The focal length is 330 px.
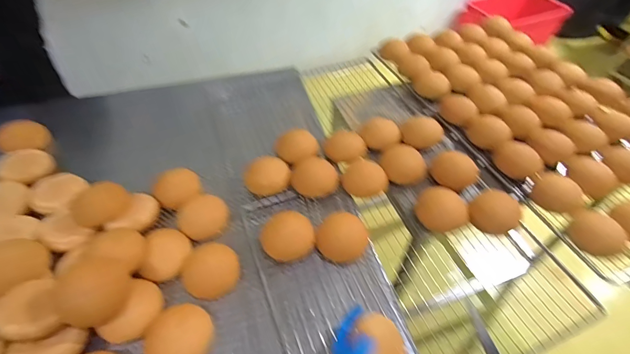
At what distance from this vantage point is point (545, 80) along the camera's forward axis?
1.00m

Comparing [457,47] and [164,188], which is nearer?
[164,188]

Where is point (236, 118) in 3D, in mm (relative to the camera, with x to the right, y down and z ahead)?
(-219, -162, 915)

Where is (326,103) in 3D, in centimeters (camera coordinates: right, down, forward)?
(3.3, -21.4, 95.8)

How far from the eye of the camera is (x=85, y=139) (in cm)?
108.3

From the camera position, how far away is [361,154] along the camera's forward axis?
31.11 inches

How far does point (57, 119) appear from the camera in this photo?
3.344 feet

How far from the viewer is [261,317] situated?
57.4cm

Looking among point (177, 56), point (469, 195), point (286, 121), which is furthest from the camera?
point (177, 56)

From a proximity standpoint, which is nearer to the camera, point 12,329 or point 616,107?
point 12,329

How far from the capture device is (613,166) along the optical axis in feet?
2.74

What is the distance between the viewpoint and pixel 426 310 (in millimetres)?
839

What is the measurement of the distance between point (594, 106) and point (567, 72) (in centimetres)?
16.3

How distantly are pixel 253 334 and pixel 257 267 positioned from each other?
0.369ft

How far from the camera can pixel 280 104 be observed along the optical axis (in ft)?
3.12

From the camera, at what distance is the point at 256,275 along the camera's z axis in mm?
620

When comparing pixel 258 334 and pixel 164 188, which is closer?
pixel 258 334

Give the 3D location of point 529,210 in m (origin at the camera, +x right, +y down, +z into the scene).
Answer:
(0.460, 0.072, 0.707)

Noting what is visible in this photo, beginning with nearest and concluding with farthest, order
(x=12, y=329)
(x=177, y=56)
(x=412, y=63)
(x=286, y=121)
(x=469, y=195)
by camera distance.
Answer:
(x=12, y=329) → (x=469, y=195) → (x=286, y=121) → (x=412, y=63) → (x=177, y=56)

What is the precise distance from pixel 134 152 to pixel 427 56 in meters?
1.08

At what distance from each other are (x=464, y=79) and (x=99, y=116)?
46.77 inches

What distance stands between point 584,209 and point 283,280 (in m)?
0.65

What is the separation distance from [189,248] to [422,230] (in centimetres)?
47.9
